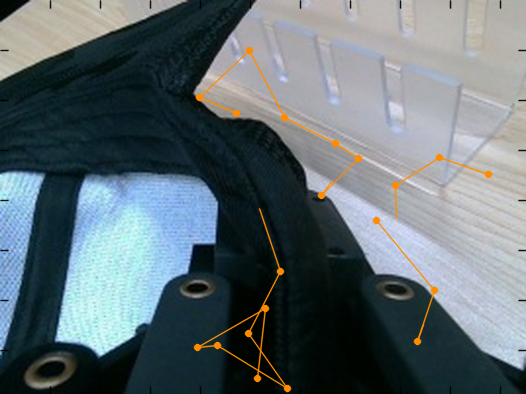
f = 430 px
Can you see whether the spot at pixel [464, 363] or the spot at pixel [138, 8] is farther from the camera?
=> The spot at pixel [138, 8]
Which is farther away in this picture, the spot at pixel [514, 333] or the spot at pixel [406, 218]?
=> The spot at pixel [406, 218]
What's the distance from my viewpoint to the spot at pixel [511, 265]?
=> 191 millimeters
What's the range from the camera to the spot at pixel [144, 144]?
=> 167 millimeters
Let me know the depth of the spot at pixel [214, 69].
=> 314 millimeters
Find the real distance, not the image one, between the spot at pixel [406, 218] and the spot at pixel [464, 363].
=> 165 millimeters
